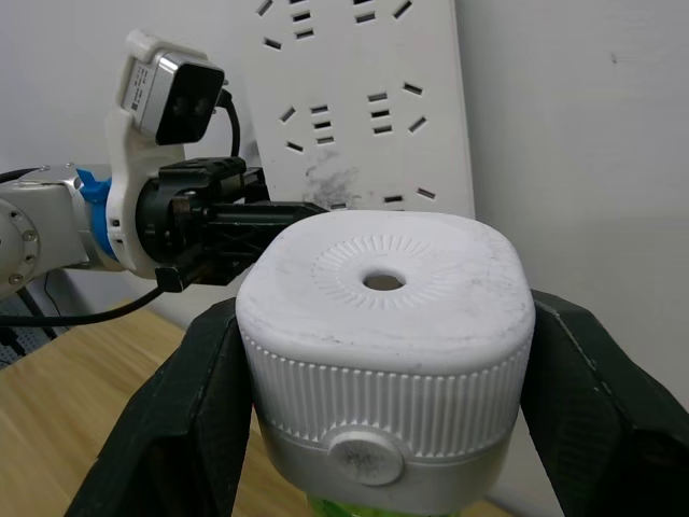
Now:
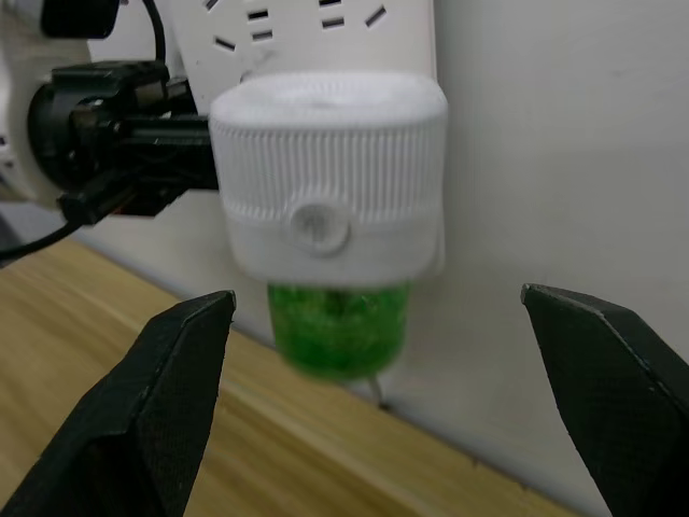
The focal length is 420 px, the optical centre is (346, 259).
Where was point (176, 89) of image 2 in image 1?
[249, 178]
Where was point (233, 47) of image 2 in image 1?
[301, 149]
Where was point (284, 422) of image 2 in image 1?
hidden
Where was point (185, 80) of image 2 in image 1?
[258, 170]
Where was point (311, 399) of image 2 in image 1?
hidden
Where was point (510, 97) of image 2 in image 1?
[537, 181]
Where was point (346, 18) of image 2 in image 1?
[393, 126]
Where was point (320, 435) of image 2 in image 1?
hidden
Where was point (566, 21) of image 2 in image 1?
[580, 120]
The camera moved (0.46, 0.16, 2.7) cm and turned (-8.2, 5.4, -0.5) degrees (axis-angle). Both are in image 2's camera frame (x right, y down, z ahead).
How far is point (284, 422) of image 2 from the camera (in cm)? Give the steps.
Same point in image 1: hidden, so can't triangulate
Depth ≈ 33.2 cm
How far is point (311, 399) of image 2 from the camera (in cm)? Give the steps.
Same point in image 1: hidden, so can't triangulate
Depth ≈ 34.7 cm
